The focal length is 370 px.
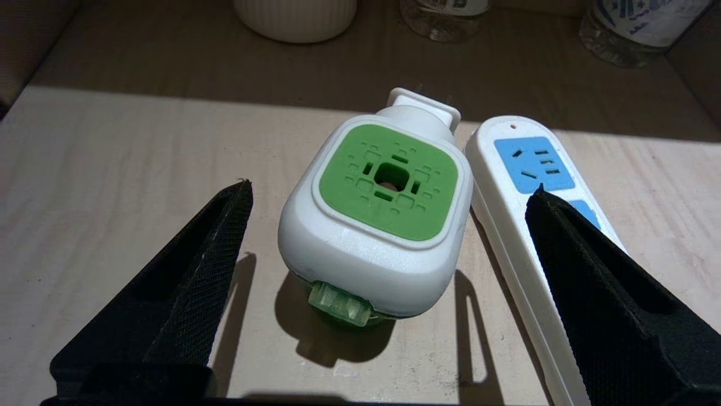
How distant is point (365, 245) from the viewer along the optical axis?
90mm

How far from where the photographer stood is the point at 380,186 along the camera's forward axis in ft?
0.321

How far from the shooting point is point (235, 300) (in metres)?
0.157

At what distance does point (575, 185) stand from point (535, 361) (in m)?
0.086

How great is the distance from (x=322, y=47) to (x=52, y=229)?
0.617 ft

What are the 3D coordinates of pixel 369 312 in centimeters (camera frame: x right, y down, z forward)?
(0.2, 2.8, 9.8)

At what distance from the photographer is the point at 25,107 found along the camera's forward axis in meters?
0.191

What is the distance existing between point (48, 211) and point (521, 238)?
0.213m

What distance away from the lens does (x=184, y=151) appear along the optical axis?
0.631ft

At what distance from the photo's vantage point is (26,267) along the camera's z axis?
0.151 metres

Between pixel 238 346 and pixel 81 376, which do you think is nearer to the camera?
pixel 81 376

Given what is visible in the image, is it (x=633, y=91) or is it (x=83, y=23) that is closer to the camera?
(x=83, y=23)

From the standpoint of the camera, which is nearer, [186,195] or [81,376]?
[81,376]

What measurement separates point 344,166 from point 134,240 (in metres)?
0.120

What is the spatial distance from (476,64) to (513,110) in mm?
48

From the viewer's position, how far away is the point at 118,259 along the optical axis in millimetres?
158

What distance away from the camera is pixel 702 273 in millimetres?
200

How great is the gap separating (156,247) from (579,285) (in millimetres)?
163

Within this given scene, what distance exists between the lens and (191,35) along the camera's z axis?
24.0 cm

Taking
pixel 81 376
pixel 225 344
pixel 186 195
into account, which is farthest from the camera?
pixel 186 195

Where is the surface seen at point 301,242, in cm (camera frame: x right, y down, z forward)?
(-1.5, 0.8, 9.2)

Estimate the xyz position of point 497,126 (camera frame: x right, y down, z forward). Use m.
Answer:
(0.071, -0.043, 0.194)

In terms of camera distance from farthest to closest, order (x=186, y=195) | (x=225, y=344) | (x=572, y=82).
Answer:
(x=572, y=82)
(x=186, y=195)
(x=225, y=344)
